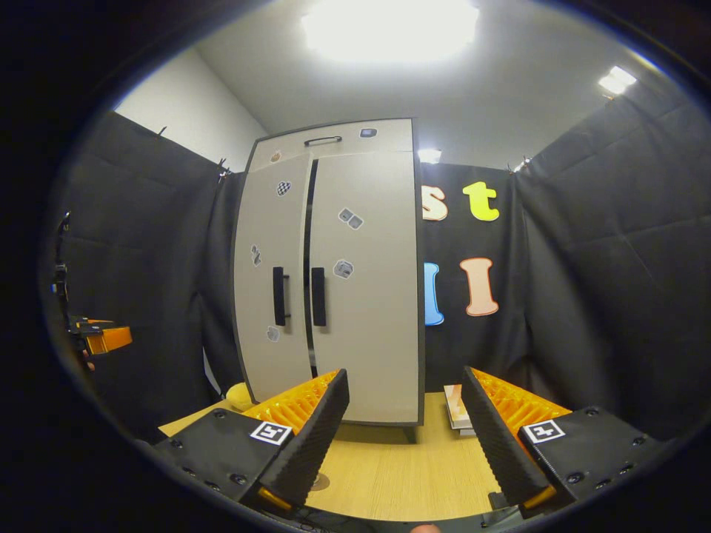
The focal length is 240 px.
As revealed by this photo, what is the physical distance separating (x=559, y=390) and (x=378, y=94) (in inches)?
118.09

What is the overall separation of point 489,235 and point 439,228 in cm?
29.1

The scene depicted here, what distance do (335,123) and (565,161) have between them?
3.256 ft

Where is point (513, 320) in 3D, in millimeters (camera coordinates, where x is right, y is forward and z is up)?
(798, 983, -322)

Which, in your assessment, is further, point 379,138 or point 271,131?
point 271,131

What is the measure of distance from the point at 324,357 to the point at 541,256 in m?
1.093

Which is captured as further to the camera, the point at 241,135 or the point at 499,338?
the point at 241,135

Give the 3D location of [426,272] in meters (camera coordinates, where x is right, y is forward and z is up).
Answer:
(0.306, 0.990, -0.027)

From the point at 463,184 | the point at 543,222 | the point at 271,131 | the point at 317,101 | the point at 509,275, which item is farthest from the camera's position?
the point at 271,131

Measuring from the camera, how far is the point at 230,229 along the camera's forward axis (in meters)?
1.239

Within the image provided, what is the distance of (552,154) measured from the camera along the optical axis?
0.728 m

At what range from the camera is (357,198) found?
1.802 feet

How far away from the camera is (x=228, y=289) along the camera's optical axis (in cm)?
115.4

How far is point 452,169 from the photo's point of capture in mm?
1236

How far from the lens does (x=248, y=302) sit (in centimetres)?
58.2

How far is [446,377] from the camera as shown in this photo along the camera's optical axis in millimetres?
969

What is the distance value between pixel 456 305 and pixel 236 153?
2540mm

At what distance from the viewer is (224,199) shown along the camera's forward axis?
4.274 feet

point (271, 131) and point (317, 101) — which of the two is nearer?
point (317, 101)

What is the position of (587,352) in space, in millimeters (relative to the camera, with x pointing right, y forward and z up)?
(859, 511, -383)

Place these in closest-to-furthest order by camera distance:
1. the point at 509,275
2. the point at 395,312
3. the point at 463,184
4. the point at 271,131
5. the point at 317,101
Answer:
the point at 395,312 → the point at 509,275 → the point at 463,184 → the point at 317,101 → the point at 271,131

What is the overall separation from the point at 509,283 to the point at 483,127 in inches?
72.02

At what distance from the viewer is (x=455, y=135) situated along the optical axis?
1.892 meters
